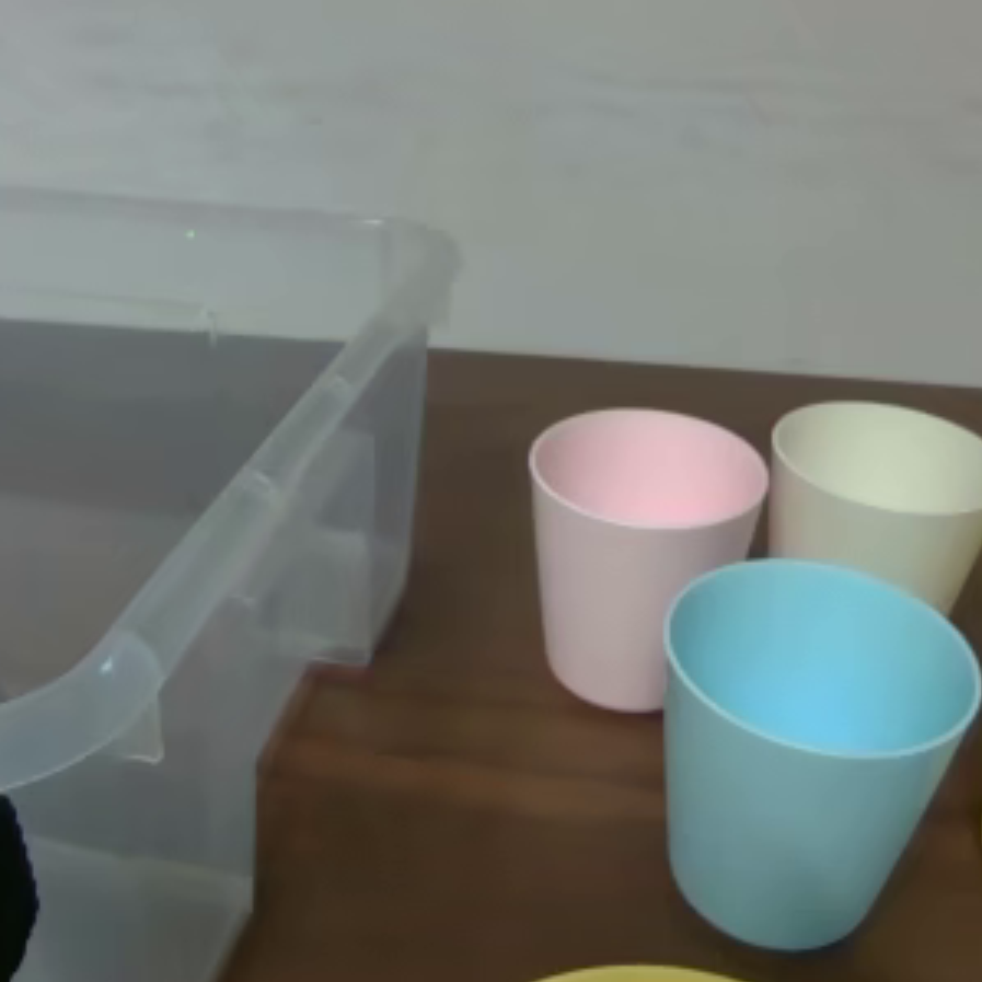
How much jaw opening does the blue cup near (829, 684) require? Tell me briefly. Side to side, the width of the blue cup near (829, 684) is about 69 mm.
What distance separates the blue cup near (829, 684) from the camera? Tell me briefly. The camera sees the blue cup near (829, 684) at a depth of 307 mm.
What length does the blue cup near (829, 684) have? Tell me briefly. Taking its longest dimension, the blue cup near (829, 684) measures about 101 mm.
